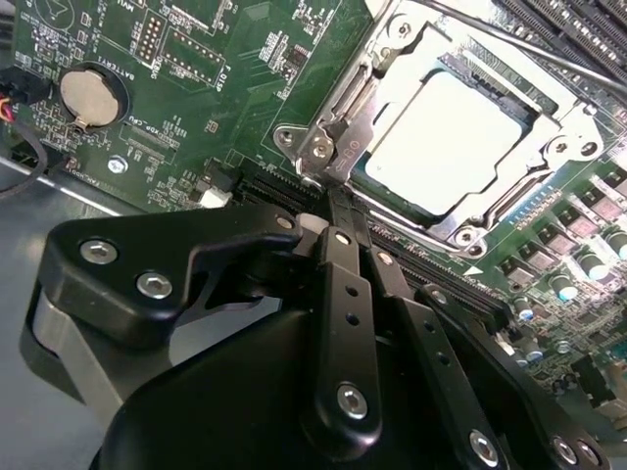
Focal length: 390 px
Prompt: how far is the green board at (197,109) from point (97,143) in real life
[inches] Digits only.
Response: 1.8

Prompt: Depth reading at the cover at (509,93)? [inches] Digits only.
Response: 5.0

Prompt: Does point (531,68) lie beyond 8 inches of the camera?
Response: No

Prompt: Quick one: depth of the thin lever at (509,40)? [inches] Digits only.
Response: 4.7

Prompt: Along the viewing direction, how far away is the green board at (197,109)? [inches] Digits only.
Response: 5.5

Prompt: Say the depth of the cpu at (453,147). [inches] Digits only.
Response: 5.3

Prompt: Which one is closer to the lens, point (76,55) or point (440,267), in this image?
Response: point (76,55)

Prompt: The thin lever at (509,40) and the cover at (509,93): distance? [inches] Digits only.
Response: 0.6

